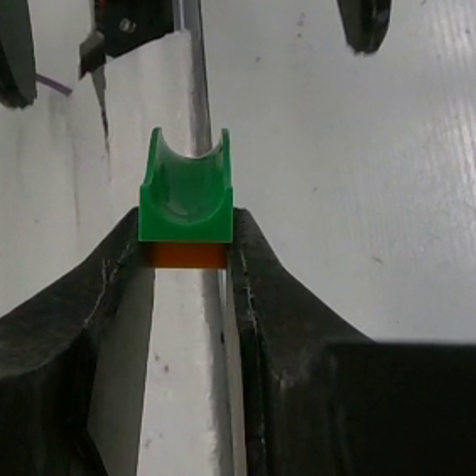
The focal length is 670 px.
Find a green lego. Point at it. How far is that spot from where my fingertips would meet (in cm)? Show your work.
Where the fingertips would meet: at (190, 224), depth ≈ 14.9 cm
Green lego: at (188, 196), depth ≈ 13.5 cm
Forward = object depth - fingertip depth = 13.5 - 14.9 = -1.4 cm
Right of the fingertips ≈ 0.0 cm
Down from the fingertips ≈ -0.7 cm
Straight-line distance = sqrt(forward^2 + right^2 + down^2) = sqrt((-1.4)^2 + 0.0^2 + (-0.7)^2) = 1.6 cm
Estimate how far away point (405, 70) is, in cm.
37.9
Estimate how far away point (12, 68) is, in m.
0.115
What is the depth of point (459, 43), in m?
0.361
